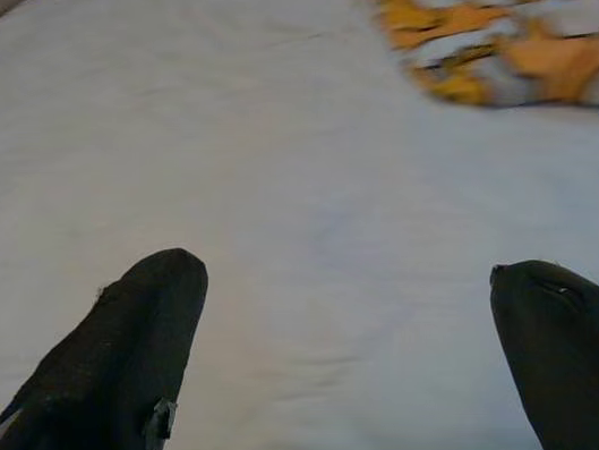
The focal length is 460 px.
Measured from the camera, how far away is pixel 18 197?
478 millimetres

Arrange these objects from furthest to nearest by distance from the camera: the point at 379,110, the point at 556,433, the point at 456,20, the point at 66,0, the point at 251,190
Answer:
the point at 66,0 > the point at 456,20 > the point at 379,110 > the point at 251,190 > the point at 556,433

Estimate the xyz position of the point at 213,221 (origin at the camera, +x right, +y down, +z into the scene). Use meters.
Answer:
(-0.074, -0.003, 0.403)

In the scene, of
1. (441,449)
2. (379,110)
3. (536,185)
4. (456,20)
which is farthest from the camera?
(456,20)

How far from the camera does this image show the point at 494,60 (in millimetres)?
487

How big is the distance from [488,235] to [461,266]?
39 mm

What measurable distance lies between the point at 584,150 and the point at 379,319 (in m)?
0.252

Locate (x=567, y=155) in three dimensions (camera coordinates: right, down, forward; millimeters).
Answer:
(234, -60, 397)

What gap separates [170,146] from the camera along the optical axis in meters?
0.507

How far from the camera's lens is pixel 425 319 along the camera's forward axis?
0.990 ft

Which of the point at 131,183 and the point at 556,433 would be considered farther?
the point at 131,183

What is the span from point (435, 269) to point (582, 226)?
0.118 m

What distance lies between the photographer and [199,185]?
1.466 ft

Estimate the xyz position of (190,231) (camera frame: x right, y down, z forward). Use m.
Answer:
(-0.093, 0.006, 0.399)

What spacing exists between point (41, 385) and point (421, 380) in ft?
0.832

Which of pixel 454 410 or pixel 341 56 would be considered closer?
pixel 454 410

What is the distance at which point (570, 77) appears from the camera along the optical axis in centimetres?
42.5

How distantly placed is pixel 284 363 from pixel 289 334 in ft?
0.066

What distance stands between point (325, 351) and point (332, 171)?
0.618ft

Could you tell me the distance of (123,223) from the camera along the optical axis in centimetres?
42.1

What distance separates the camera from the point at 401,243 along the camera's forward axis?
0.353m

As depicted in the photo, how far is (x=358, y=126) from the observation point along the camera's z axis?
482 mm

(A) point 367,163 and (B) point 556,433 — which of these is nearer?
(B) point 556,433
